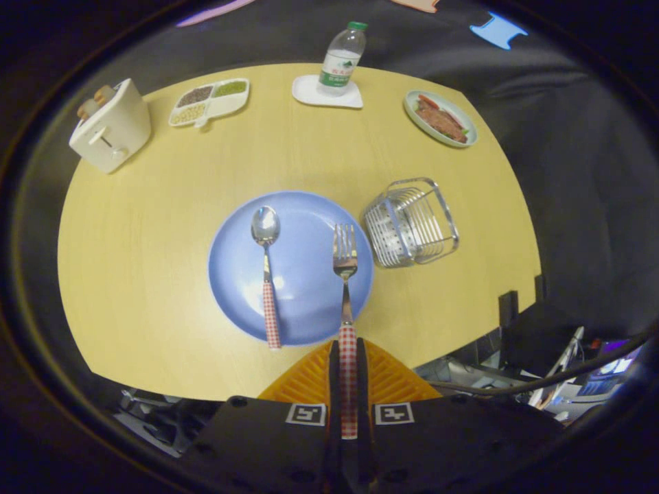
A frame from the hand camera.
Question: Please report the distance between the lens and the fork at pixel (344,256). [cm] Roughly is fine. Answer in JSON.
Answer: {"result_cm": 20}

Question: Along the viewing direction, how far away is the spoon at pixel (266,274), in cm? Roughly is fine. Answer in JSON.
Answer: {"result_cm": 28}

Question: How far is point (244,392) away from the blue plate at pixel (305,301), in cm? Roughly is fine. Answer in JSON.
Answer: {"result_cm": 19}

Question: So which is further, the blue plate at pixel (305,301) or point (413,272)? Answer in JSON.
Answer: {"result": "point (413,272)"}

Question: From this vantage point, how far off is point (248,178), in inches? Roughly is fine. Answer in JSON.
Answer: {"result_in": 12}

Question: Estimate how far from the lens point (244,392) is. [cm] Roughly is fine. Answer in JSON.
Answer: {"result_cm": 24}

